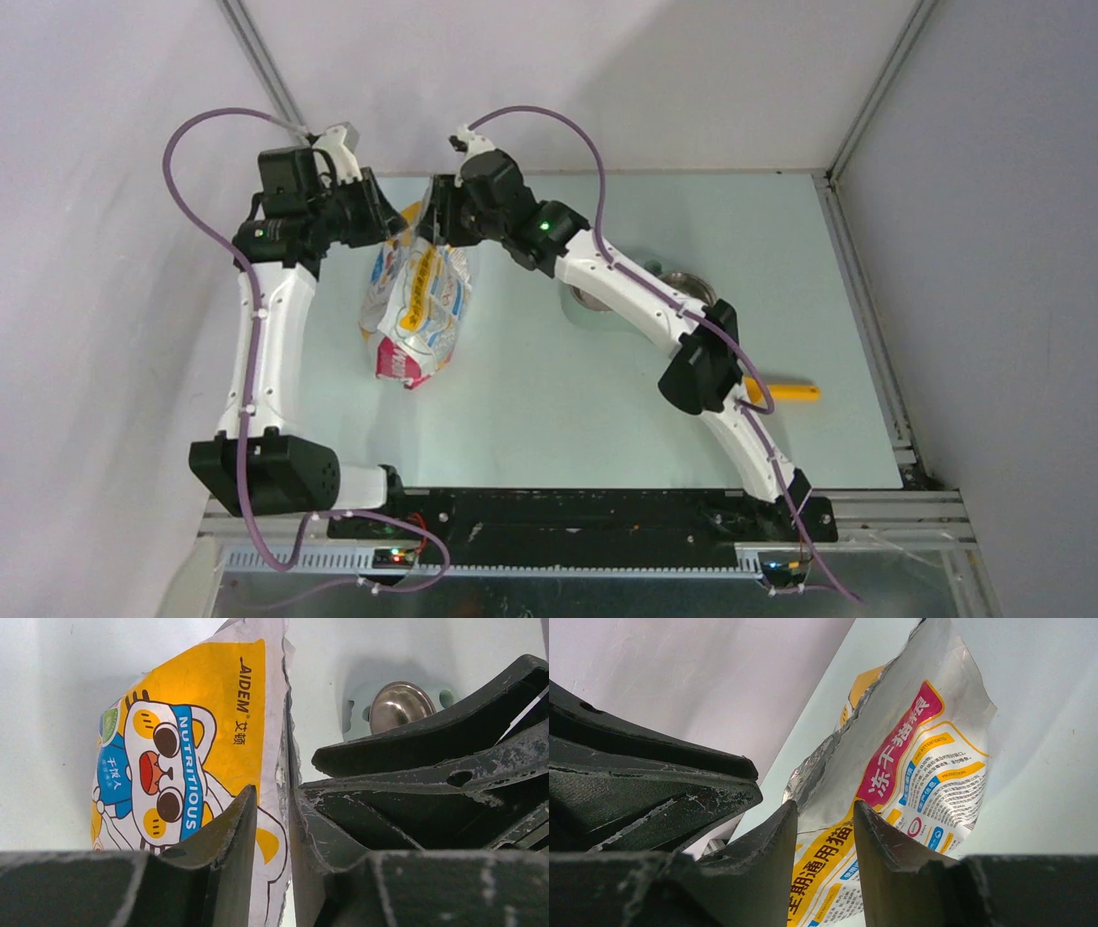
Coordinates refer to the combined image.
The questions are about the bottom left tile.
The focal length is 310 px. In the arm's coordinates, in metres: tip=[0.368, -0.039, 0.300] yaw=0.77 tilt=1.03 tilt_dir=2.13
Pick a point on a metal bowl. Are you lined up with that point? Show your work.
Metal bowl: at (399, 705)
Going straight down, the gripper lands at: (201, 792)
Gap right in the picture ≈ 0.322 m
Gap up in the picture ≈ 0.144 m
Picture right, in the arm's axes = (cos(yaw), sin(yaw)) = (cos(0.77), sin(0.77)) = (0.718, 0.696)
Picture up, in the arm's axes = (-sin(yaw), cos(yaw)) = (-0.696, 0.718)
Move = gap right × picture right + gap up × picture up = 0.322 × (0.718, 0.696) + 0.144 × (-0.696, 0.718) = (0.131, 0.328) m
Target = tip + move = (0.368, -0.039) + (0.131, 0.328) = (0.499, 0.289) m
Distance to move = √(0.131² + 0.328²) = 0.353 m
Lined up (within 0.02 m)? 0.353 ≥ 0.02, so no
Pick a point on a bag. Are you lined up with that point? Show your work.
Bag: at (197, 747)
Going straight down, the gripper lands at: (201, 792)
Gap right in the picture ≈ -0.027 m
Gap up in the picture ≈ 0.031 m
Picture right, in the arm's axes = (cos(yaw), sin(yaw)) = (cos(0.77), sin(0.77)) = (0.718, 0.696)
Picture up, in the arm's axes = (-sin(yaw), cos(yaw)) = (-0.696, 0.718)
Move = gap right × picture right + gap up × picture up = -0.027 × (0.718, 0.696) + 0.031 × (-0.696, 0.718) = (-0.041, 0.003) m
Target = tip + move = (0.368, -0.039) + (-0.041, 0.003) = (0.327, -0.036) m
Distance to move = √((-0.041)² + 0.003²) = 0.041 m
Lined up (within 0.02 m)? 0.041 ≥ 0.02, so no
